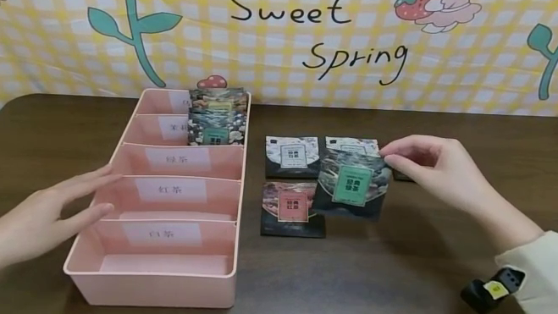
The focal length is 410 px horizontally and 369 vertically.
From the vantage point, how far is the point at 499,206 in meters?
0.40

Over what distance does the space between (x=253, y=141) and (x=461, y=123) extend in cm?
37.8

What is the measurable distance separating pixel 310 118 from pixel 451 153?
0.985 feet

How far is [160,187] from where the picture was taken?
0.49m

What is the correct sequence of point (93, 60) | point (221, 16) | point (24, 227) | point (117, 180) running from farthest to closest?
point (93, 60) → point (221, 16) → point (117, 180) → point (24, 227)

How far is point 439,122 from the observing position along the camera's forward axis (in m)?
0.74

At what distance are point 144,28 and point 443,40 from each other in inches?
17.13

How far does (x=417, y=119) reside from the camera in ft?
2.41

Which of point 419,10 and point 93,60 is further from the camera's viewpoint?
point 93,60

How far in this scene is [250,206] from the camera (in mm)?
542

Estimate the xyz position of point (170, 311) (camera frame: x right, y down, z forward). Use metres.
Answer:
(-0.110, 0.172, 0.443)

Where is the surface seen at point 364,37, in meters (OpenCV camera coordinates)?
(0.121, -0.186, 0.566)

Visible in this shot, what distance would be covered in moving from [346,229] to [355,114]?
0.26 metres

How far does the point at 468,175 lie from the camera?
1.358 feet

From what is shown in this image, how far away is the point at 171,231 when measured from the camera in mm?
451

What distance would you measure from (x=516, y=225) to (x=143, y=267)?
1.243ft

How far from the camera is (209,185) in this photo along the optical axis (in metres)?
0.48

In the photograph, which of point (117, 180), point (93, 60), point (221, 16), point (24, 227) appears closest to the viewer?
point (24, 227)

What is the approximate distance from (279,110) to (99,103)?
0.31 m

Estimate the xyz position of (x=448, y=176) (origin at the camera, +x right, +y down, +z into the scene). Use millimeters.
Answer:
(168, 21, 421)

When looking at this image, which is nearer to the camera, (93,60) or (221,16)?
(221,16)

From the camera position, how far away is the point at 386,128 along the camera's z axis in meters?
0.69
